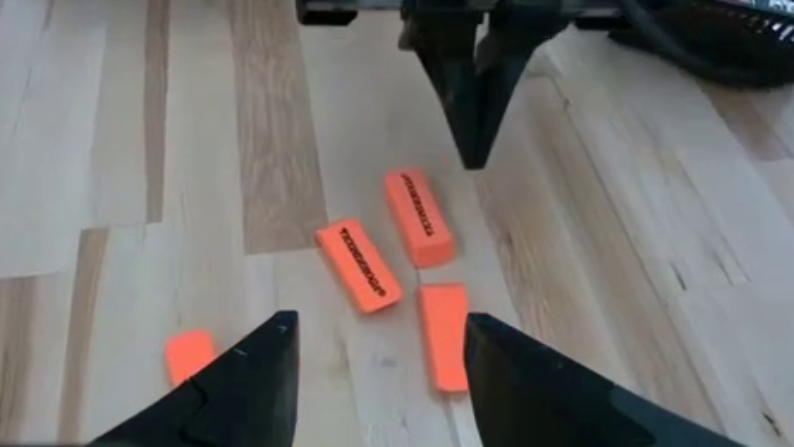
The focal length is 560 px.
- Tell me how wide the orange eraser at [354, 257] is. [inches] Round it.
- ~1 in
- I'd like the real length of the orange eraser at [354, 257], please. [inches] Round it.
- ~2 in
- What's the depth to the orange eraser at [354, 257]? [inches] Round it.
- ~11 in
